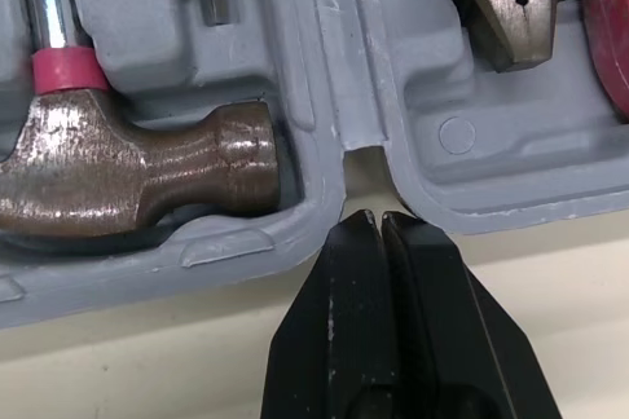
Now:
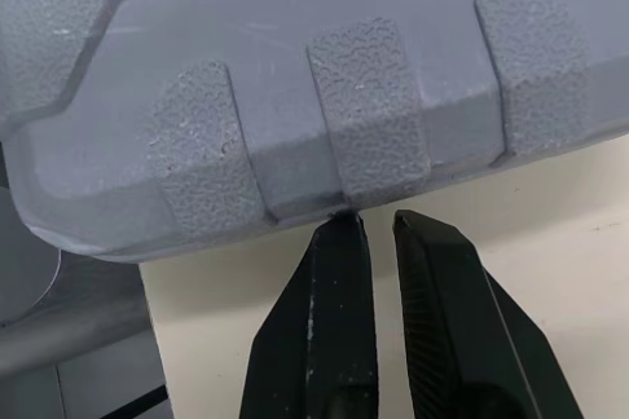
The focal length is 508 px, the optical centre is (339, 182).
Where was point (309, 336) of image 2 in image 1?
on the gripper
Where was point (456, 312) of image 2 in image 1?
on the gripper
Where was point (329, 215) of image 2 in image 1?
on the gripper
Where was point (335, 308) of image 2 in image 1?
on the gripper
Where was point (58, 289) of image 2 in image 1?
out of view
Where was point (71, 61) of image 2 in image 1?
out of view
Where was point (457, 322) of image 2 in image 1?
on the gripper
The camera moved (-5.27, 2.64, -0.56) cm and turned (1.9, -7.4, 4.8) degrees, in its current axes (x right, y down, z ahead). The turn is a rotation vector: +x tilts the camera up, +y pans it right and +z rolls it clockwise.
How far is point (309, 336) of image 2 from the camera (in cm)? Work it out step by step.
Match in image 1: it moves with the camera, so can't triangulate
Depth by eye: about 6.2 cm
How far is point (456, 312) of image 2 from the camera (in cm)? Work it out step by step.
Match in image 1: it moves with the camera, so can't triangulate
Depth by eye: about 6.5 cm
